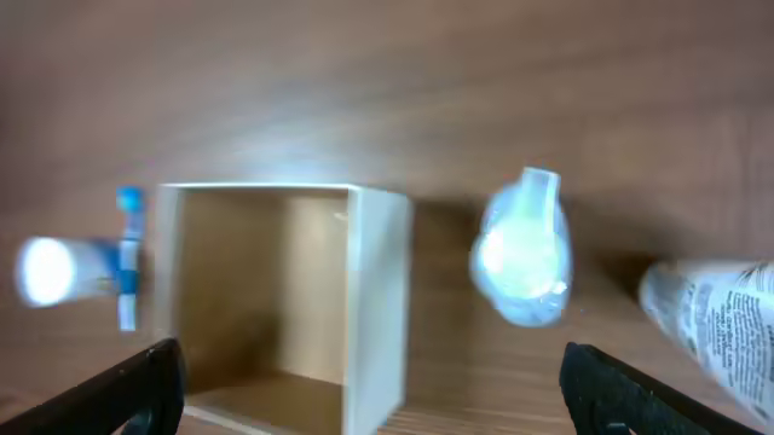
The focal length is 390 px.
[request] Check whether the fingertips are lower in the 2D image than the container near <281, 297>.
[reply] Yes.
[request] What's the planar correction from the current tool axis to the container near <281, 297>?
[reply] It's 11 cm to the left and 19 cm down in the gripper's frame.
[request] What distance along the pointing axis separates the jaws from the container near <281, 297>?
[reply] 28 cm in the pointing direction.
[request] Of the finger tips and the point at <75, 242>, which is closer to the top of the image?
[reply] The point at <75, 242> is nearer the top of the image than the finger tips.
